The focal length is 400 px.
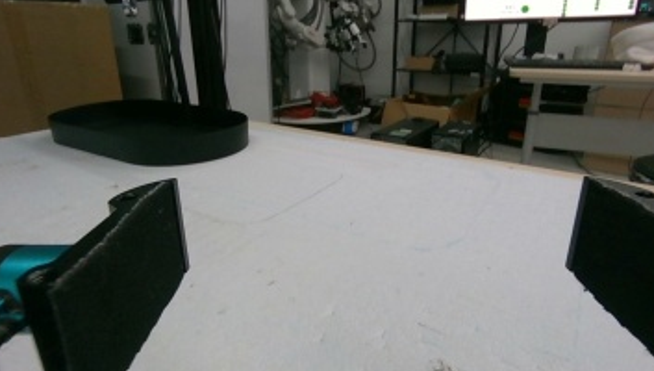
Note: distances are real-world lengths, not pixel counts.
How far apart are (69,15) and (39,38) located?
0.534 feet

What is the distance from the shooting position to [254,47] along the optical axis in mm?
2583

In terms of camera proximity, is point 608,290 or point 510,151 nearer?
point 608,290

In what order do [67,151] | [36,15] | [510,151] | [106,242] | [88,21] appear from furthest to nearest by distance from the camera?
[510,151]
[88,21]
[36,15]
[67,151]
[106,242]

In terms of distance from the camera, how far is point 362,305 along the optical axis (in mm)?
210

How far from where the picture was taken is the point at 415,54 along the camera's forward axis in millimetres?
3357

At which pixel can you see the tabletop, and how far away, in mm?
(358, 262), 247 mm

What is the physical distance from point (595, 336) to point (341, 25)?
3.23 meters

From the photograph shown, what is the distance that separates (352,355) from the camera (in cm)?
17.8

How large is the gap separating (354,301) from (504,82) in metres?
2.80

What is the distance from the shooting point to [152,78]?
7.640 feet

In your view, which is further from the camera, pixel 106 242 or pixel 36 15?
pixel 36 15

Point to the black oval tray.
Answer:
(150, 132)

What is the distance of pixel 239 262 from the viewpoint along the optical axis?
0.25 m

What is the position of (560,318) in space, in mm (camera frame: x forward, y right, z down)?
(197, 115, 65)

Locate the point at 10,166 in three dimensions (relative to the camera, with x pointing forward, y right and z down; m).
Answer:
(0.433, -0.339, -0.021)

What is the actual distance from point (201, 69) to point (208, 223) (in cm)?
132.9

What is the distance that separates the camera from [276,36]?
3.06m

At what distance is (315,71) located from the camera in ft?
10.91
